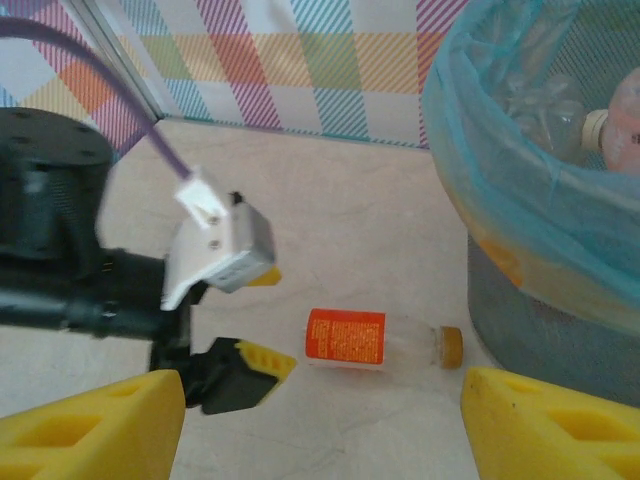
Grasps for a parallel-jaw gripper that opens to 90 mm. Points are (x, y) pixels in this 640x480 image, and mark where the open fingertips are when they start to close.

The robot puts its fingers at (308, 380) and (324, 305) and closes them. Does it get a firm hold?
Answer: Yes

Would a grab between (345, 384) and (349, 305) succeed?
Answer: Yes

